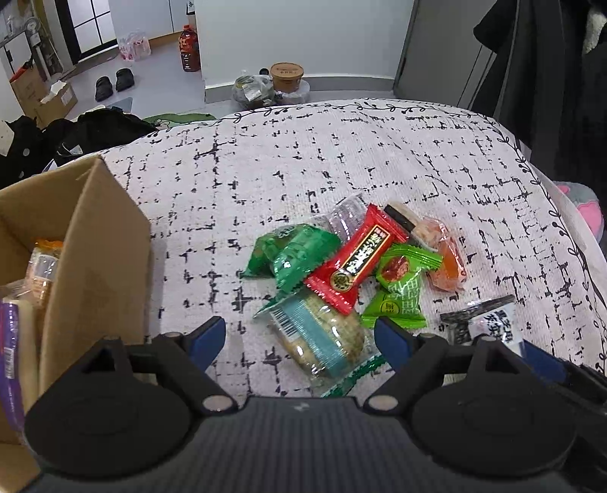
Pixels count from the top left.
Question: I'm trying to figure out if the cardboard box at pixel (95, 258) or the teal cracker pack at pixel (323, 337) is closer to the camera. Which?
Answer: the cardboard box

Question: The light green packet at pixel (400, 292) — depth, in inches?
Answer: about 6.4 inches

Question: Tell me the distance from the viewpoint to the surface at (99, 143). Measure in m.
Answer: about 0.680 metres

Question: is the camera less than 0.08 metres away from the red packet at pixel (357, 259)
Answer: no

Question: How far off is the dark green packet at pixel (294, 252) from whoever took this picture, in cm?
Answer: about 16.5 centimetres

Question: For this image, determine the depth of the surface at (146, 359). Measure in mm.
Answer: about 79 millimetres

